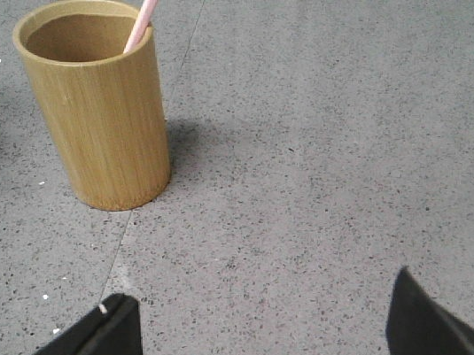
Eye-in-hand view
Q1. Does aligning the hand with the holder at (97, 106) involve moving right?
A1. nope

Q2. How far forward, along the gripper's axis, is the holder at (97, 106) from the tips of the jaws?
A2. approximately 176 millimeters

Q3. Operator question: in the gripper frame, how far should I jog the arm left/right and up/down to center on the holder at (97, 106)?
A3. 100 millimeters left and 31 millimeters up

